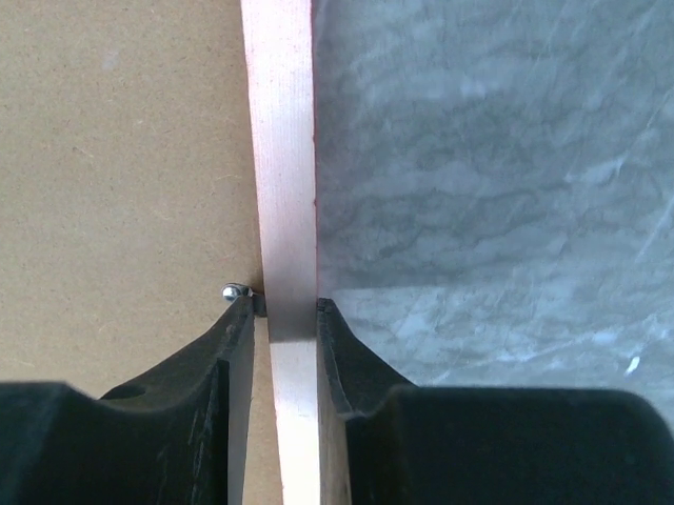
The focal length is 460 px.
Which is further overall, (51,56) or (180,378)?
(51,56)

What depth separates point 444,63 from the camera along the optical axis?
0.127 meters

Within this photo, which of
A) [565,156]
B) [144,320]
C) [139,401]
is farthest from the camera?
[144,320]

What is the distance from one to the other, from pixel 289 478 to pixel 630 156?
0.165 m

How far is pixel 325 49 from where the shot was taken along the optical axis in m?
0.124

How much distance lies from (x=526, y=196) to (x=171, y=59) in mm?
113

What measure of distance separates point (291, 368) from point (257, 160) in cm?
7.3

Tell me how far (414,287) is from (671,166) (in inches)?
3.35

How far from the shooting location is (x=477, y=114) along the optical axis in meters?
0.134

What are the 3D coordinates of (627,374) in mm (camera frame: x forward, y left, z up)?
(185, -112, -47)

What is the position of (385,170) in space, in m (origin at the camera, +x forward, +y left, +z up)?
(0.141, -0.015, 0.025)

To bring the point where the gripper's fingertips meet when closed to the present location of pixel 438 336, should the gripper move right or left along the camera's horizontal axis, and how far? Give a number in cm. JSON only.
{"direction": "right", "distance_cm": 5.4}

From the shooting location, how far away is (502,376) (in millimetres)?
183

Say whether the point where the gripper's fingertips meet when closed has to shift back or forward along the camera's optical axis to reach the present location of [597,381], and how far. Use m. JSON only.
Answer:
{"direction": "forward", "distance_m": 0.038}

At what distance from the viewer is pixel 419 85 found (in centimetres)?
13.0

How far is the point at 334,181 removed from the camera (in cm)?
14.2

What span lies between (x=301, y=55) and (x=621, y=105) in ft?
0.302

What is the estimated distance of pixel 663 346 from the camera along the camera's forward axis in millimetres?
178

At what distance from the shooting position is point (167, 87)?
0.409ft

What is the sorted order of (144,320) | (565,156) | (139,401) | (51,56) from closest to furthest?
1. (139,401)
2. (51,56)
3. (565,156)
4. (144,320)

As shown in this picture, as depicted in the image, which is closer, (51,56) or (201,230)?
(51,56)

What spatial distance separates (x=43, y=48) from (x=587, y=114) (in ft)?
0.503

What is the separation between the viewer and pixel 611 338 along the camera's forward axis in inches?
6.92

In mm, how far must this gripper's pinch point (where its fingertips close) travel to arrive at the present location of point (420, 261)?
48

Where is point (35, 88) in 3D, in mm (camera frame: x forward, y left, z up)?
(122, 86, 46)

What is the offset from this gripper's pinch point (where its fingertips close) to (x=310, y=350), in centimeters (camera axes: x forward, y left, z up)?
(0.5, -0.7, -1.5)

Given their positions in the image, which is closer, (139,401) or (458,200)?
(139,401)
